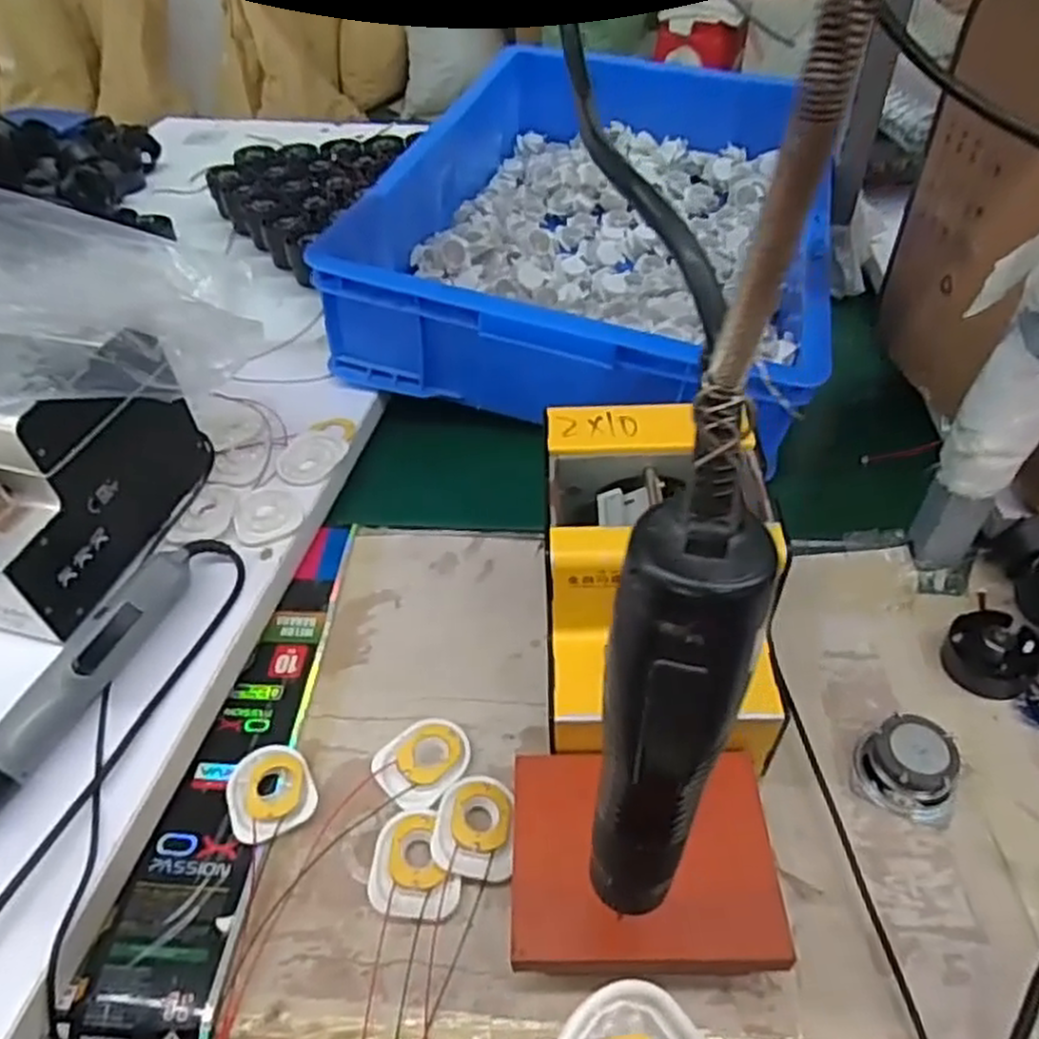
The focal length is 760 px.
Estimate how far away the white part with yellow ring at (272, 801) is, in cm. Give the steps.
Edges: (267, 746), (267, 842)
Real size ~ 5.8 cm
Size in pixels = 842 - 746 = 96 px
Distance from the camera = focal length * real size / size in pixels = 760 * 5.8 / 96 = 45.9 cm
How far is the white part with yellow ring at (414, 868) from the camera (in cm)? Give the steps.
Edges: (416, 810), (416, 922)
Real size ~ 6.2 cm
Size in pixels = 922 - 810 = 112 px
Distance from the camera = focal length * real size / size in pixels = 760 * 6.2 / 112 = 42.1 cm
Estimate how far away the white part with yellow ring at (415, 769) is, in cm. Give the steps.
Edges: (457, 725), (387, 796)
Real size ~ 6.2 cm
Size in pixels = sqrt((457 - 387)**2 + (796 - 725)**2) = 100 px
Distance from the camera = focal length * real size / size in pixels = 760 * 6.2 / 100 = 47.1 cm
